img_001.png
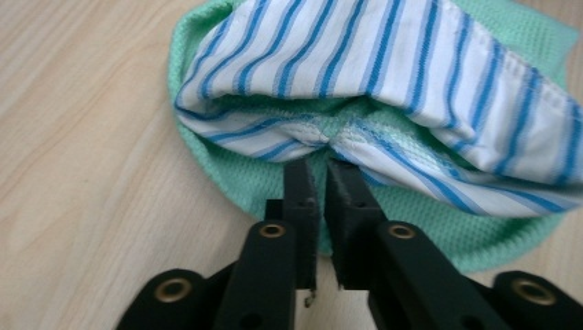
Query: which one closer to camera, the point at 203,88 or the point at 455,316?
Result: The point at 455,316
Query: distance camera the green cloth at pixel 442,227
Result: 10.0 centimeters
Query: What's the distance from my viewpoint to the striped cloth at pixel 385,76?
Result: 9.0 centimeters
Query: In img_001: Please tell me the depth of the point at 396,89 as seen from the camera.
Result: 8.5 centimeters
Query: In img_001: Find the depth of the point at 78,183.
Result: 12.4 centimeters
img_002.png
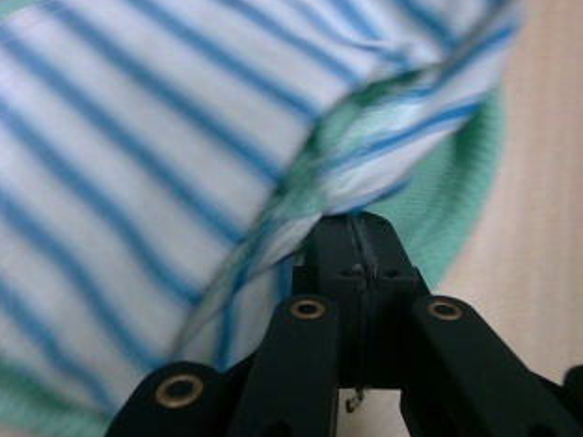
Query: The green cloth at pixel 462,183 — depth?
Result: 12.5 centimeters
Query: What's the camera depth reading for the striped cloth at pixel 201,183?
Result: 9.2 centimeters
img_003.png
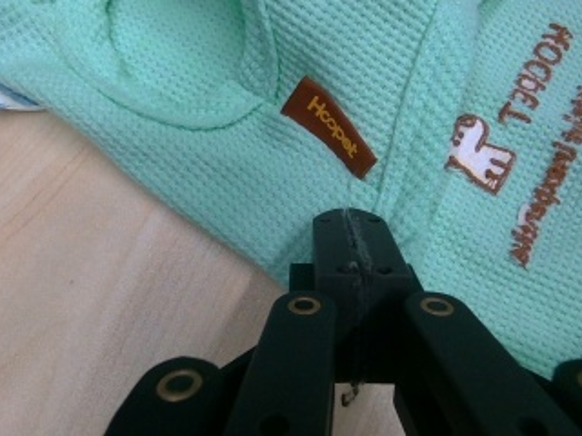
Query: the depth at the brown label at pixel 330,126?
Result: 9.8 centimeters
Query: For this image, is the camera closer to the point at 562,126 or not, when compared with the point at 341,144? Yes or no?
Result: No
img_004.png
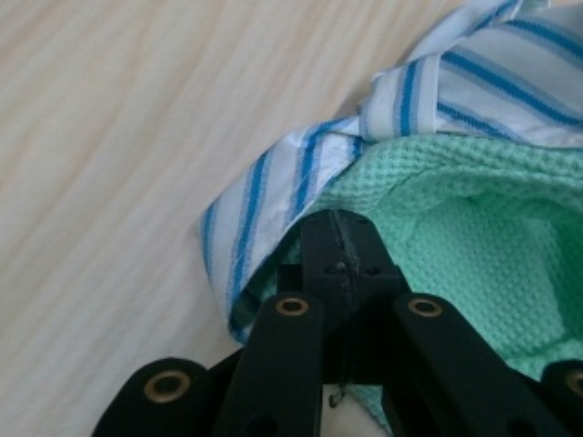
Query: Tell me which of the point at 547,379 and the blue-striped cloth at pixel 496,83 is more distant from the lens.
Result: The blue-striped cloth at pixel 496,83
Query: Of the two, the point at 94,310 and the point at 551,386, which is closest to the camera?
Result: The point at 551,386
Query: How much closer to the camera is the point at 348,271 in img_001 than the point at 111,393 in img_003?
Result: 3.1 centimeters
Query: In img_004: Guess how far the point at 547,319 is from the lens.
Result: 9.4 centimeters
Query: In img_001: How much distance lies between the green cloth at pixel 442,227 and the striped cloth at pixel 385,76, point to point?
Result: 5.4 centimeters
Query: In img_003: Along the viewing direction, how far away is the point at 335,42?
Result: 9.5 centimeters
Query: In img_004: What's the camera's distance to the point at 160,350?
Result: 10.7 centimeters
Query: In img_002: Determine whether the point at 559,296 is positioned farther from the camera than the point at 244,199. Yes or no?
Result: Yes
